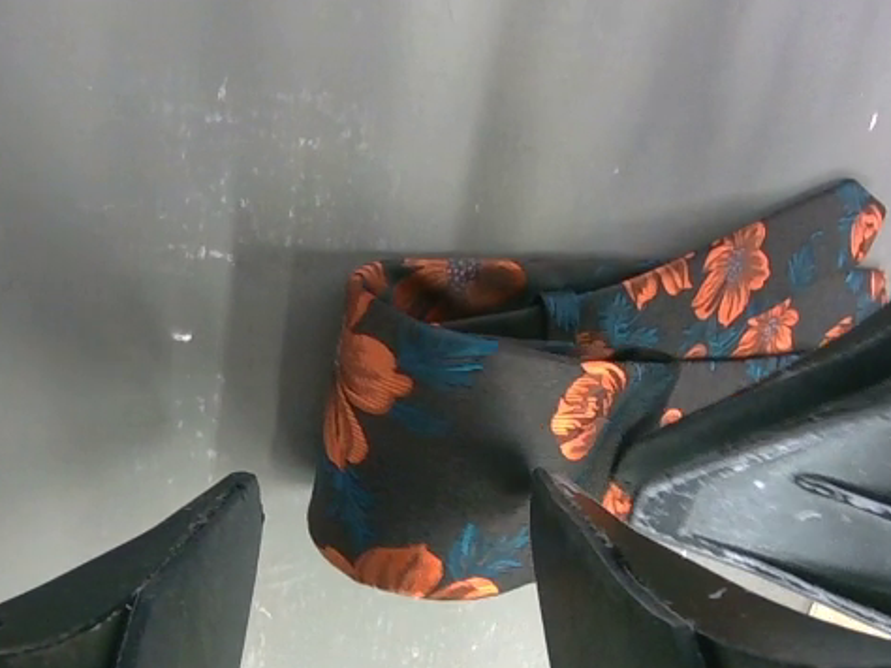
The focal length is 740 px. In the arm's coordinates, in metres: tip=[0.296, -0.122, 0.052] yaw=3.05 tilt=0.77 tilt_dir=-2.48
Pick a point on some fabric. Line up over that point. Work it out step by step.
Fabric: pixel (487, 369)
Going straight down, the gripper lands at: (392, 489)
Offset right in the image ≈ 0.015 m
Offset up in the image ≈ 0.025 m
Image right, in the arm's axes = (cos(yaw), sin(yaw)) = (cos(3.05), sin(3.05)) = (-0.996, 0.091)
Image up, in the arm's axes = (-sin(yaw), cos(yaw)) = (-0.091, -0.996)
Move = offset right × image right + offset up × image up = 0.015 × (-0.996, 0.091) + 0.025 × (-0.091, -0.996) = (-0.017, -0.024) m
Target = tip + move = (0.296, -0.122) + (-0.017, -0.024) = (0.279, -0.146) m
Length of the move = √((-0.017)² + (-0.024)²) = 0.029 m
Lined up already (within 0.02 m)? 0.029 ≥ 0.02, so no
